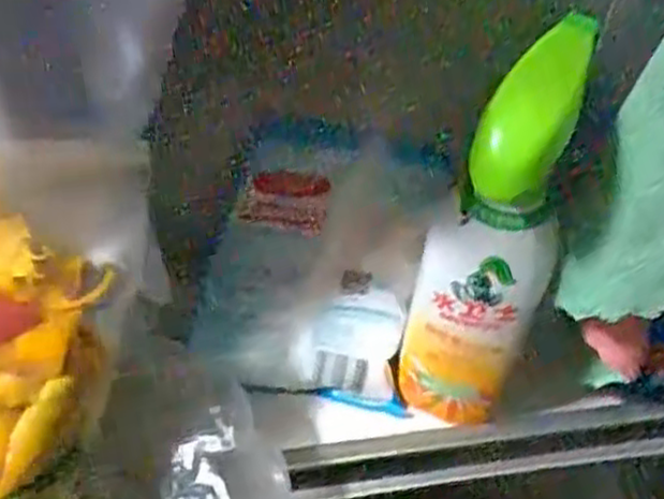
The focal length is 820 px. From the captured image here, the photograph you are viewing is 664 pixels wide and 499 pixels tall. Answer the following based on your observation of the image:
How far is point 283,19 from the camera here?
306 mm

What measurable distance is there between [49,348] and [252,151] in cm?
13.6

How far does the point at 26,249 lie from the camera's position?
1.242ft

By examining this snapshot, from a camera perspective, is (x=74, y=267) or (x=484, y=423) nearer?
(x=74, y=267)

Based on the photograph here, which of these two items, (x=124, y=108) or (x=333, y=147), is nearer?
(x=124, y=108)

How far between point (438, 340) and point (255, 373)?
11.5 cm

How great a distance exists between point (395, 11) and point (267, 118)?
79 mm

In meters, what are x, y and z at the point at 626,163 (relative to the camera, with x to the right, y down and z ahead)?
(0.131, -0.038, 0.368)

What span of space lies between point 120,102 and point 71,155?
4.9 centimetres

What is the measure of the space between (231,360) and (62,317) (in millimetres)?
137

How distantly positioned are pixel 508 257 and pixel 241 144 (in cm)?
13.9

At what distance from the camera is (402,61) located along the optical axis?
38.9 centimetres

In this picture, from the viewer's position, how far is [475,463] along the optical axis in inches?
18.92

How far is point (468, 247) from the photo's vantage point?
0.387 m

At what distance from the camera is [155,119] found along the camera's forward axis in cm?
35.5

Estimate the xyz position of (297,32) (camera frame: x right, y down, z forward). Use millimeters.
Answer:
(-13, -85, 323)

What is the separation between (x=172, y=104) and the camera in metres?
0.346

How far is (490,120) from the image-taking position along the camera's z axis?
0.345 meters

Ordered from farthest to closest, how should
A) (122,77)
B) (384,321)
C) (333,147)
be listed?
1. (384,321)
2. (333,147)
3. (122,77)

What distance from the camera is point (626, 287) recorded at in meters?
0.386

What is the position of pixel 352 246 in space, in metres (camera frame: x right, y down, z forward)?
(0.013, -0.002, 0.515)

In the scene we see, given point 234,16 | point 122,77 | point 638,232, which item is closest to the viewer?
point 234,16
